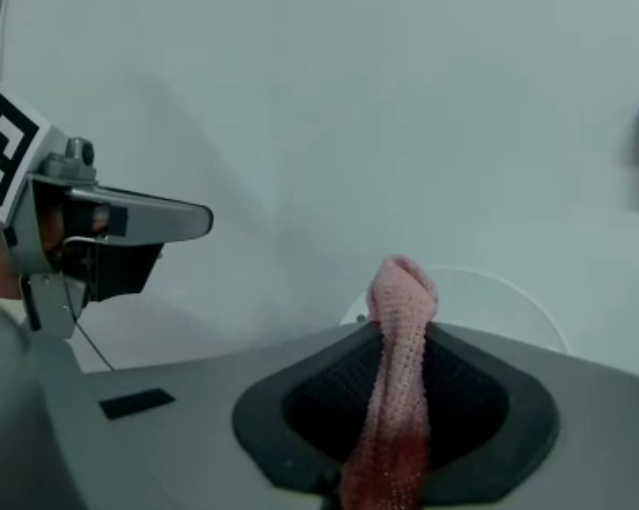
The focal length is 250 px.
Guess how far point (224, 136) is from the lens.
0.686 m
How far are point (196, 295) and point (618, 167) from each other?
1.096 m
Depth reading at point (292, 77)?
0.689 m
Say how far point (607, 292) is from point (444, 263).
0.415 m
Please tell me whether point (334, 183) or point (444, 263) is farther from the camera.
point (334, 183)
